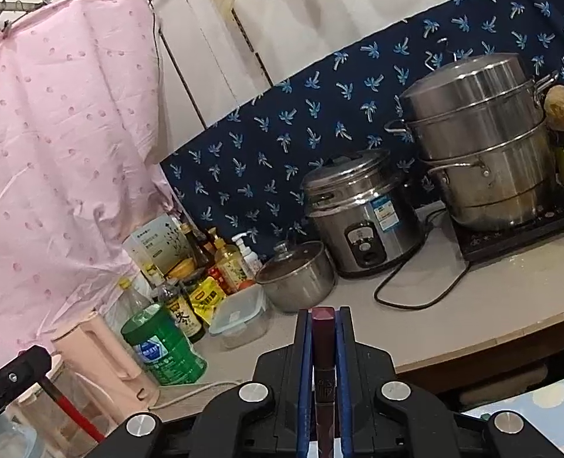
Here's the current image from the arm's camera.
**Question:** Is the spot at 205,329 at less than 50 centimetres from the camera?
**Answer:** No

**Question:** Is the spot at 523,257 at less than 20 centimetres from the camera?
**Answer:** No

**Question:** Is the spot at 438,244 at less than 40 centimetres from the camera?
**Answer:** No

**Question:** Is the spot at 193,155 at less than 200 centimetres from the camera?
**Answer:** Yes

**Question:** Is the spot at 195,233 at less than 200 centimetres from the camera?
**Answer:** Yes

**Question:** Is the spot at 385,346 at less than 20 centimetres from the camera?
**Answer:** No

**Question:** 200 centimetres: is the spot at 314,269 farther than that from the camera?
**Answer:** No

